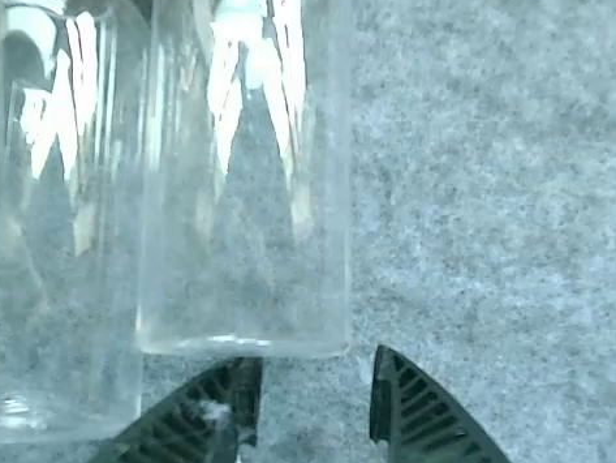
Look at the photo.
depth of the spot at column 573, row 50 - 14.9 cm
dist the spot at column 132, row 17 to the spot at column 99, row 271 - 6.4 cm
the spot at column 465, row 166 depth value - 14.4 cm
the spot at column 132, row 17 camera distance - 15.1 cm
